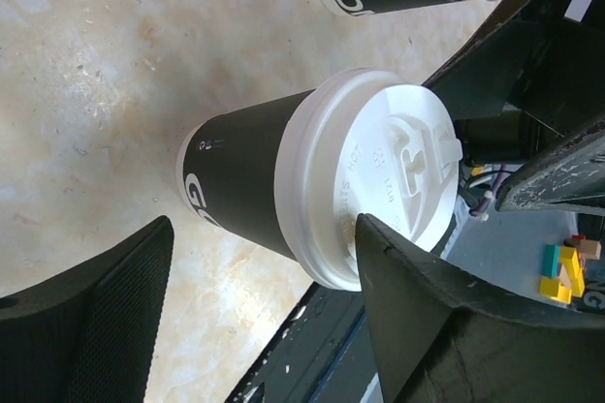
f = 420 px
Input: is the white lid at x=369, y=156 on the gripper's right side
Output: Yes
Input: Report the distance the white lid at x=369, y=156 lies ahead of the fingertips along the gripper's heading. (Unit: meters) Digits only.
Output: 0.019
